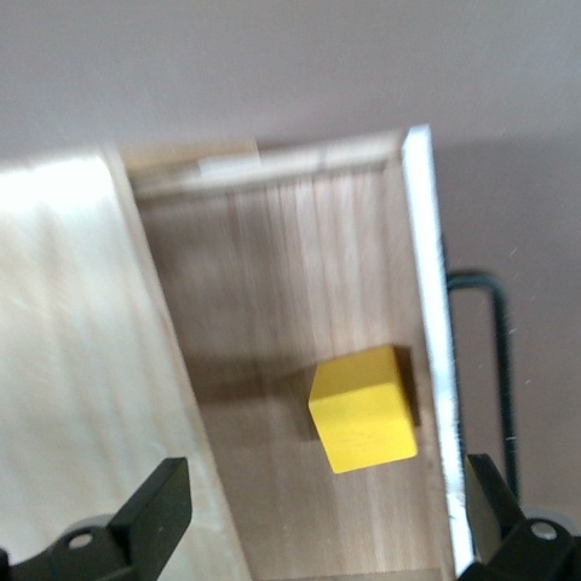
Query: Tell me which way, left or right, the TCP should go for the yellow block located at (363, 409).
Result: right
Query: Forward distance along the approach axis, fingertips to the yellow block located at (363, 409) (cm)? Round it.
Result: 8 cm
